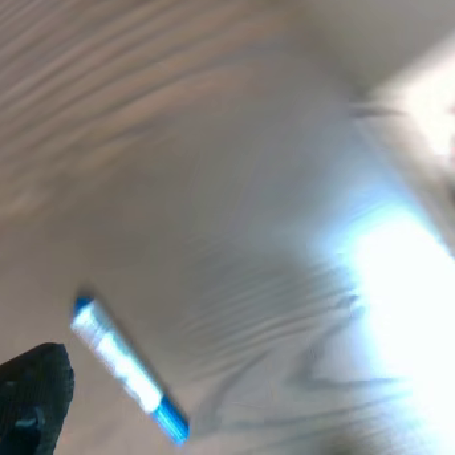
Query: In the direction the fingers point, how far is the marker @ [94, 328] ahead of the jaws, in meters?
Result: Roughly 0.188 m.
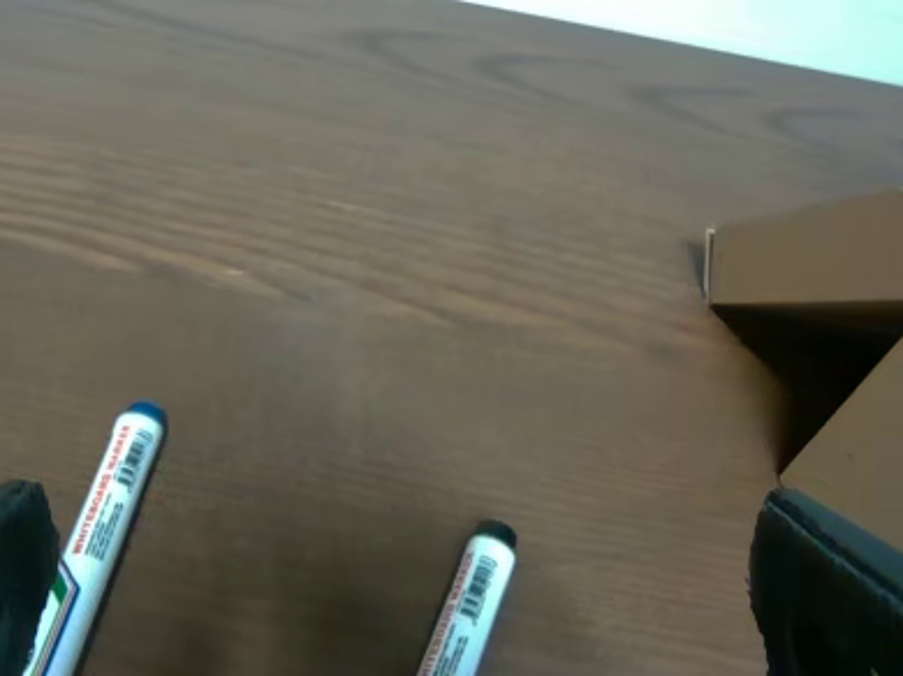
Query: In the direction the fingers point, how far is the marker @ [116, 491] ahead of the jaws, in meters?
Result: Roughly 0.104 m.
